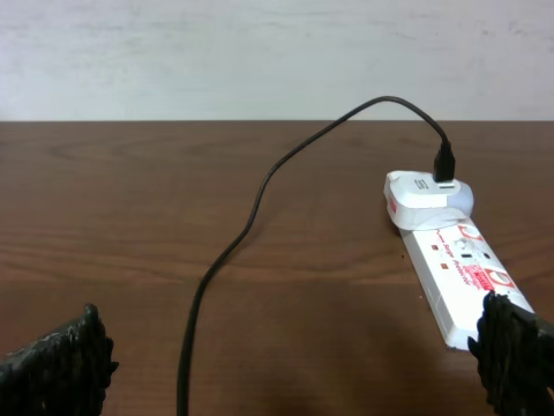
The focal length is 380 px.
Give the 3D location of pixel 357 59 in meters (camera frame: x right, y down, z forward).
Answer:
(0.119, -0.219, 0.549)

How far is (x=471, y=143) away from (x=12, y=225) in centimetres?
57.4

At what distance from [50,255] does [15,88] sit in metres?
0.382

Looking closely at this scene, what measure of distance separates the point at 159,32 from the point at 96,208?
280mm

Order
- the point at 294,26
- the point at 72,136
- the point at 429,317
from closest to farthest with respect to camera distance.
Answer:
the point at 429,317 → the point at 294,26 → the point at 72,136

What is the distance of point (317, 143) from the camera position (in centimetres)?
52.9

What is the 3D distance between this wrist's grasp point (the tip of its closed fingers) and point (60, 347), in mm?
50

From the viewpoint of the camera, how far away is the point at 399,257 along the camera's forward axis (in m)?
0.337

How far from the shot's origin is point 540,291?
30.0cm

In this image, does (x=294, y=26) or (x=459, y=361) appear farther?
(x=294, y=26)

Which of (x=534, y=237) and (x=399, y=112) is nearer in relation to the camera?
(x=534, y=237)

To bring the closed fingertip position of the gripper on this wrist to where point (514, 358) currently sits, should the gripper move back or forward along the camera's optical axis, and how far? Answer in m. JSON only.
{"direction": "back", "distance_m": 0.019}

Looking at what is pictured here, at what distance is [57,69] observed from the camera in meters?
0.565

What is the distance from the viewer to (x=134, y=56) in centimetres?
55.1

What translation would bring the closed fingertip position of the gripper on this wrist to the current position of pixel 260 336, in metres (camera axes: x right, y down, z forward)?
(-0.014, 0.059, 0.177)

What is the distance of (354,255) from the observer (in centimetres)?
34.0

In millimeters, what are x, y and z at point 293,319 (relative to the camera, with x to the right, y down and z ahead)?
(13, 84, 284)

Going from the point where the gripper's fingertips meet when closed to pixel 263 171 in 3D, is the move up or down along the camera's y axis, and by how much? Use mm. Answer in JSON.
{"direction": "up", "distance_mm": 80}

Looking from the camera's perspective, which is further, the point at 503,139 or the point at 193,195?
the point at 503,139

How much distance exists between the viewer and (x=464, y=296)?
265mm

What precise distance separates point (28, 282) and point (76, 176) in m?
0.183

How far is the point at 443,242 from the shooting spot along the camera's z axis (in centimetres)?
31.3

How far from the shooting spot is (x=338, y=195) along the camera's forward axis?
420 mm

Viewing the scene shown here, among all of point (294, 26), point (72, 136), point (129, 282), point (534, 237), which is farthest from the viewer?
point (72, 136)

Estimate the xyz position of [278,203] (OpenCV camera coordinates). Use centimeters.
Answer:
(0.2, -0.4, 40.9)

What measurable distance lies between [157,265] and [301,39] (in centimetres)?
38.1

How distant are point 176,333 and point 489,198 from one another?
1.168 ft
